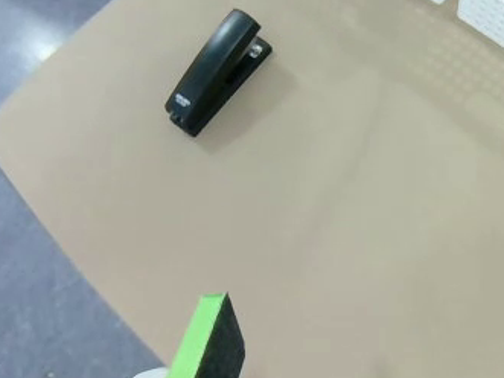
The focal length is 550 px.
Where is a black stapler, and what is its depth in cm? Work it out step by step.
Position in the image: (233, 52)
Edges: (174, 121), (258, 22)
Size in the image = √((258 − 174)² + (121 − 22)²) = 130 px
Actual size ≈ 11.7 cm
Depth = focal length × actual size / size in the image = 550 × 11.7 / 130 = 49.5 cm
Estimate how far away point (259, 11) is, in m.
0.567
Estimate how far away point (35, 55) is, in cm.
164.4
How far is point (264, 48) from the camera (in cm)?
53.3
